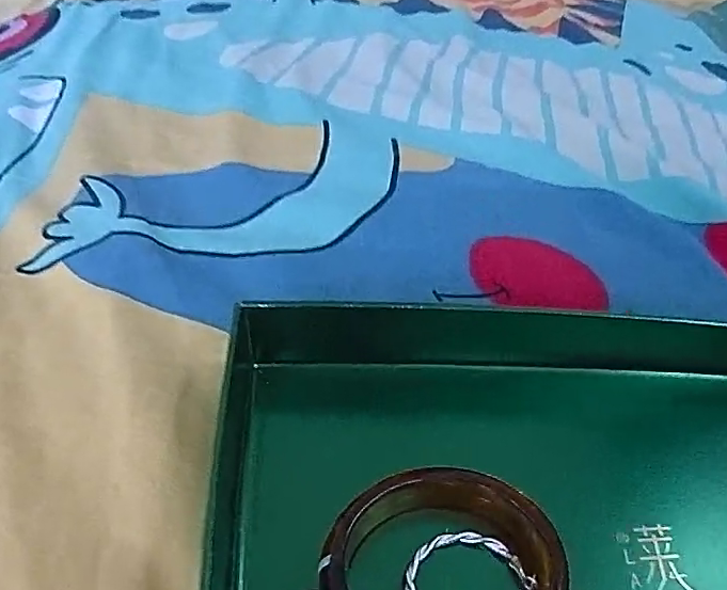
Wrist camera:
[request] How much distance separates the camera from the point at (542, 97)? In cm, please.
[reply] ~44.8 cm
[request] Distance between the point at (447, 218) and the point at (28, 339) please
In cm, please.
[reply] ~20.7 cm
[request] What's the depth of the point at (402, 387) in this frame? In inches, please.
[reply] ~9.8 in
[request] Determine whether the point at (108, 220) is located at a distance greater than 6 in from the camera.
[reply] yes
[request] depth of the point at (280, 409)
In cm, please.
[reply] ~24.1 cm
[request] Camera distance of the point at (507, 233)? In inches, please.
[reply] ~12.7 in
